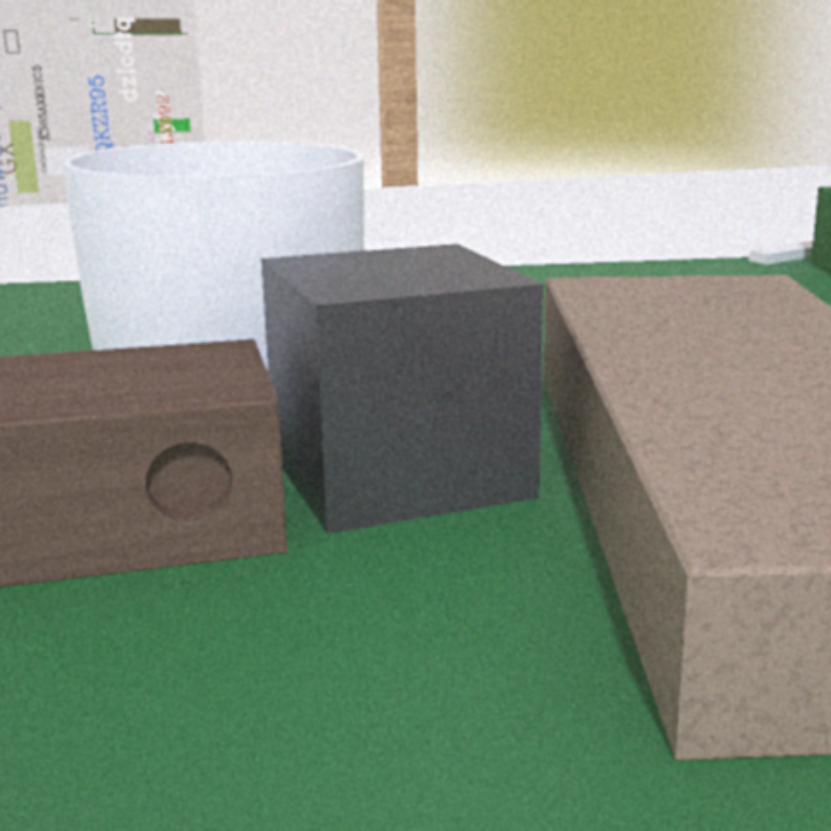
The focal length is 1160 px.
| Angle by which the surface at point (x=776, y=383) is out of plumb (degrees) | 90 |
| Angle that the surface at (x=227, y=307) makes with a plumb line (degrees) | 3 |
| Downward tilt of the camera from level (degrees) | 19 |
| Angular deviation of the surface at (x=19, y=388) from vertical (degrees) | 90 |
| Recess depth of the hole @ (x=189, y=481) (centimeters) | 0.5 |
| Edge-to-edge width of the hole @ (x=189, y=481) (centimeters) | 1.6 |
